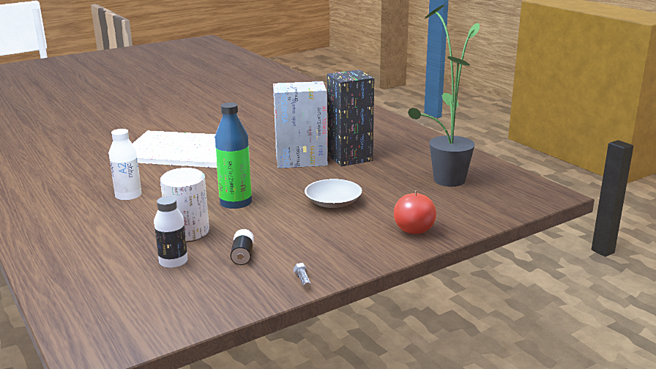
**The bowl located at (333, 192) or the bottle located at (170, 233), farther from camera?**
bowl

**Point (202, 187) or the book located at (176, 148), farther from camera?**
book located at (176, 148)

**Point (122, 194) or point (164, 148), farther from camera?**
point (164, 148)

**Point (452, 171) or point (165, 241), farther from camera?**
point (452, 171)

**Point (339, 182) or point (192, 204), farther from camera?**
point (339, 182)

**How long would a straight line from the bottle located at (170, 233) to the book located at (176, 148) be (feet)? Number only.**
1.6

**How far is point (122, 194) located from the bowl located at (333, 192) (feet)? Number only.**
1.3

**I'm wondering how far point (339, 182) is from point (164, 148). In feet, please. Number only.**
1.4

